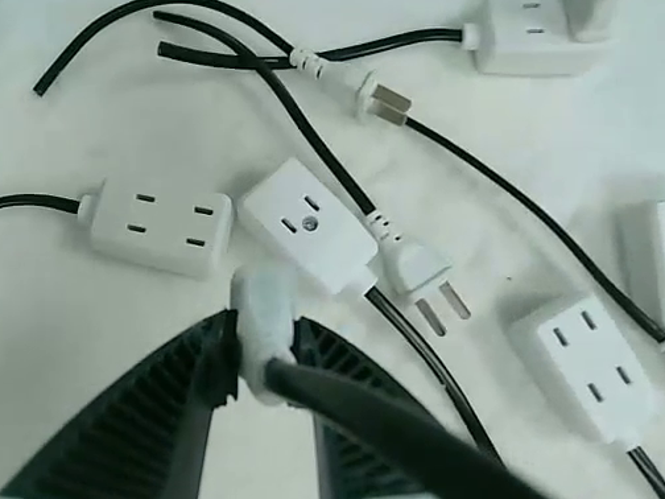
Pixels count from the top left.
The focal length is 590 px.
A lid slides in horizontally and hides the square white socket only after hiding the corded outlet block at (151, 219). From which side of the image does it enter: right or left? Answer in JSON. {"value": "left"}
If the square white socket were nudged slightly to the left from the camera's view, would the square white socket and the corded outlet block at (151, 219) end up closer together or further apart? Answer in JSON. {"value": "closer together"}
